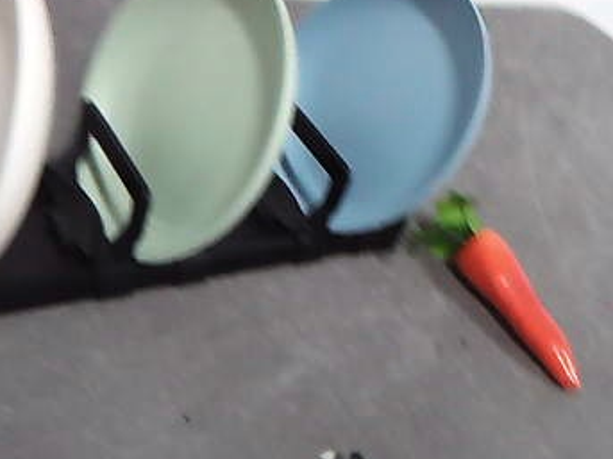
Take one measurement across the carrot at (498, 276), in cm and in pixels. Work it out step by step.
Actual span ≈ 15.2 cm
Edge pixels: (436, 212), (573, 353)
Span in pixels = √((573 − 436)² + (353 − 212)²) = 197 px
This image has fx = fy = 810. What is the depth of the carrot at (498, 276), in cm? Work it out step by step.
Depth = focal length × actual span / span in pixels = 810 × 15.2 / 197 = 62.5 cm
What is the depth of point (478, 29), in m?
0.542
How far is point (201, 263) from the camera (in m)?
0.539
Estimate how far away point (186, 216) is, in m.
0.506
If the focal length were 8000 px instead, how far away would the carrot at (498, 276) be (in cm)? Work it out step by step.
Depth = focal length × actual span / span in pixels = 8000 × 15.2 / 197 = 617.3 cm
